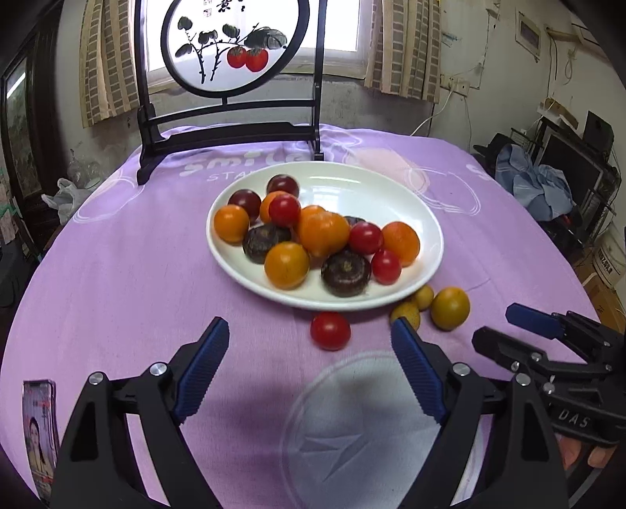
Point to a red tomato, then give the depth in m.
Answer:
[330,331], 0.164 m

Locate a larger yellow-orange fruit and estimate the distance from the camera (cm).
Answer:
[450,307], 17.2 cm

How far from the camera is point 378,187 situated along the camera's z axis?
1.045 ft

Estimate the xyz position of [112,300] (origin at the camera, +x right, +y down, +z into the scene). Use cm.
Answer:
(-20.4, 4.5, 18.4)

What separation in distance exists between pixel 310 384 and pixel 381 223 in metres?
0.20

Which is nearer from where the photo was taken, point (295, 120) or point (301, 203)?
point (301, 203)

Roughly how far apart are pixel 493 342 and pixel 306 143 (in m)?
0.48

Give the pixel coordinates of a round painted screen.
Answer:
[231,43]

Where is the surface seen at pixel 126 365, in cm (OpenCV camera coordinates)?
(-15.5, 9.1, 14.5)

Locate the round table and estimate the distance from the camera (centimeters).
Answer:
(117, 255), 22.6 centimeters

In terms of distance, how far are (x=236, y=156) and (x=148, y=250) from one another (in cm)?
25.3

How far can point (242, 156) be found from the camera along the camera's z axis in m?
0.41

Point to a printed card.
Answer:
[39,431]

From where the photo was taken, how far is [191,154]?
1.397ft

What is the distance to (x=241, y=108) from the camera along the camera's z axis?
1.193 ft

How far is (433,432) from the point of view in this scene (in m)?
0.12

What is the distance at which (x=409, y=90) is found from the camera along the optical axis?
2.326 feet

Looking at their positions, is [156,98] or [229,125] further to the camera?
[156,98]

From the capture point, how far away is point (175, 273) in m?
0.22

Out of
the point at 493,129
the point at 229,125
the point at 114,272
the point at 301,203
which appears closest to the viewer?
the point at 114,272

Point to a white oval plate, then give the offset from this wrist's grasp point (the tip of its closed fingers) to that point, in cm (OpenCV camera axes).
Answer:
[391, 188], offset (11.5, -13.0, 17.9)

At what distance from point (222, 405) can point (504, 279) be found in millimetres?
330

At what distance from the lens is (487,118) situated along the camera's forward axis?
88.8cm
